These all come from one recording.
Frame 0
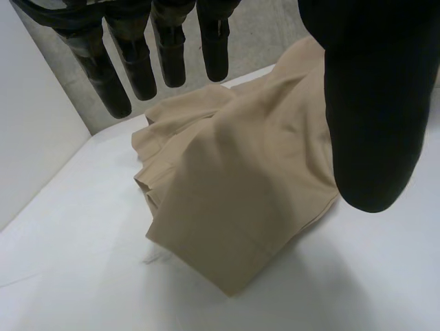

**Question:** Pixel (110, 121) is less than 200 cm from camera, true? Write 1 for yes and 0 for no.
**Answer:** 1

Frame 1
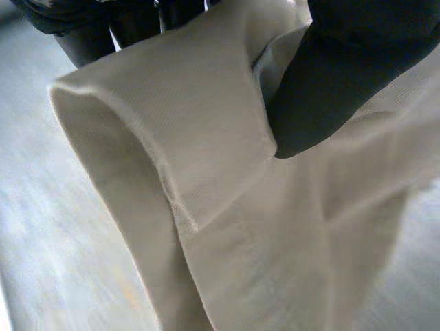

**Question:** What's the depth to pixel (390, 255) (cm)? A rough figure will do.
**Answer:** approximately 52 cm

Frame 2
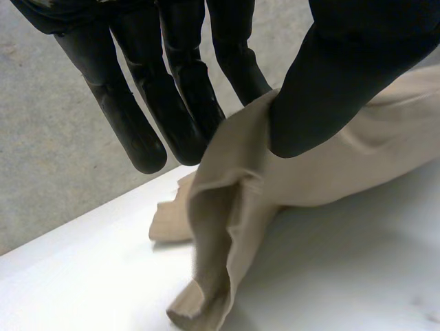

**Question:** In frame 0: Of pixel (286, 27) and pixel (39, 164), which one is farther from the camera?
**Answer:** pixel (286, 27)

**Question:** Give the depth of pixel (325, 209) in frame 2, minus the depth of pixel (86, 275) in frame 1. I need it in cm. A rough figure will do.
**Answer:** -21 cm

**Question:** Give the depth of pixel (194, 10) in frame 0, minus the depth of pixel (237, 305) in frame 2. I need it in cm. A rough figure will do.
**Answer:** 35 cm

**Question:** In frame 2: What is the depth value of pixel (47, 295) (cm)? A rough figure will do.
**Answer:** approximately 41 cm

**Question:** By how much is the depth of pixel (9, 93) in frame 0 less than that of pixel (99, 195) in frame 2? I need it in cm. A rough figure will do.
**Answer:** 23 cm

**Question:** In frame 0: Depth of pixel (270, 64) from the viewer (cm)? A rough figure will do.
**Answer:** approximately 70 cm

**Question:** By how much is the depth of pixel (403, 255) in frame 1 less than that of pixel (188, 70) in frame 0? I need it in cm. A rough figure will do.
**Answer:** 17 cm

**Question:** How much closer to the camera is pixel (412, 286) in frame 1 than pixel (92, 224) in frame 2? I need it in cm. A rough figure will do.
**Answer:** 12 cm

